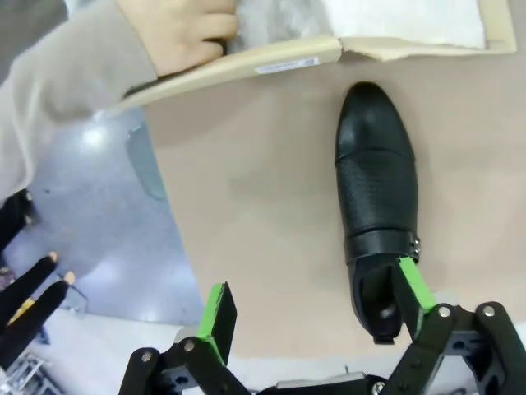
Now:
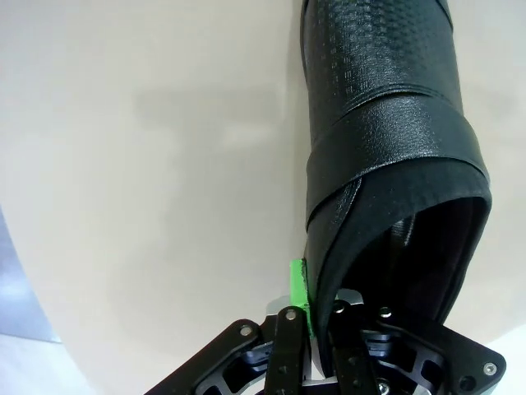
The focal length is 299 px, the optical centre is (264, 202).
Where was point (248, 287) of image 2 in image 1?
[321, 284]
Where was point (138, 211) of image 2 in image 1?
[269, 248]
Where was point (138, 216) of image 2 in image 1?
[269, 250]
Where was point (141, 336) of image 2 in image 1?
[262, 308]
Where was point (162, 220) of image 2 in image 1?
[281, 252]
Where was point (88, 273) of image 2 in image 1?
[238, 276]
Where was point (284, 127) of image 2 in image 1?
[339, 213]
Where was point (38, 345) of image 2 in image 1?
[132, 323]
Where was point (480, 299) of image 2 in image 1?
[466, 301]
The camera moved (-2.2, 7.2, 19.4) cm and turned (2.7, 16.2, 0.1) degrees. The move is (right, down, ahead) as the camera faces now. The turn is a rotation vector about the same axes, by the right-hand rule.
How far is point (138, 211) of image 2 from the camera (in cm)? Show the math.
Same point in image 1: (269, 248)
Lens distortion: too large to triangulate
Estimated depth ≈ 17.2 cm
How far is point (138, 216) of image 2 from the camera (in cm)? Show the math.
Same point in image 1: (269, 250)
Lens distortion: too large to triangulate
Estimated depth ≈ 17.3 cm
